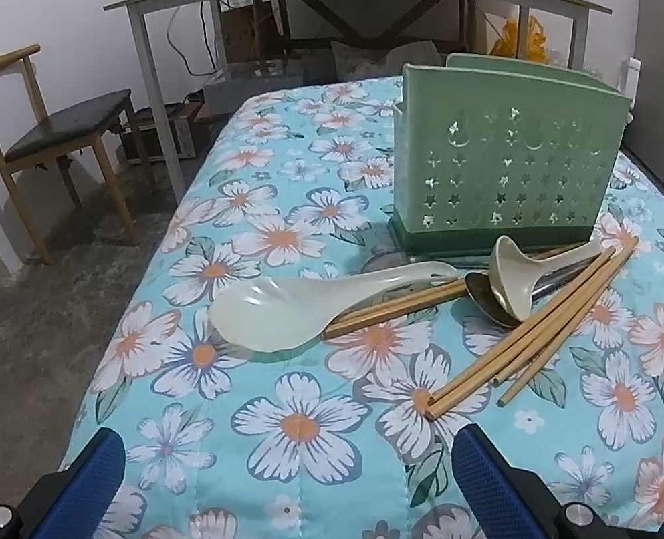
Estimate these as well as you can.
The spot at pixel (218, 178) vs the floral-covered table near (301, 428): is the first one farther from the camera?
Yes.
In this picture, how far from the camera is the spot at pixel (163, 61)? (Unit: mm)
1808mm.
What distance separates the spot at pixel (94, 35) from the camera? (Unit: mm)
1302mm.
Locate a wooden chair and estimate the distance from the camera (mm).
(45, 135), 925mm
